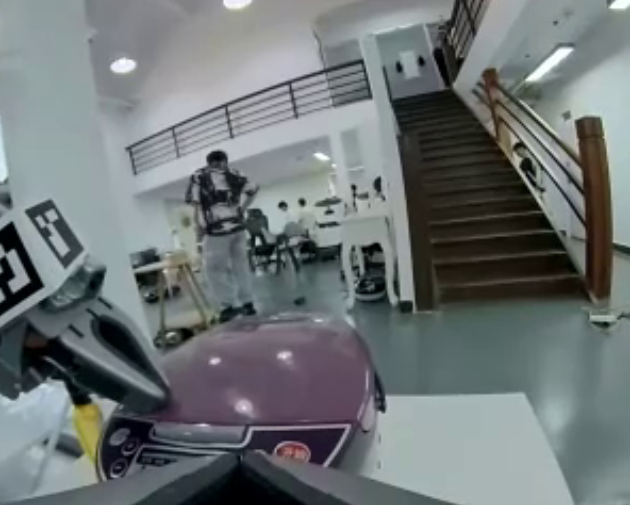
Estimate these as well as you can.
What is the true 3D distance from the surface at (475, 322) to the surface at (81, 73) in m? 2.46 m
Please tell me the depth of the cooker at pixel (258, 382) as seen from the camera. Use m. 0.26 m
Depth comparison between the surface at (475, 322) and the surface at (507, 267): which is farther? The surface at (507, 267)
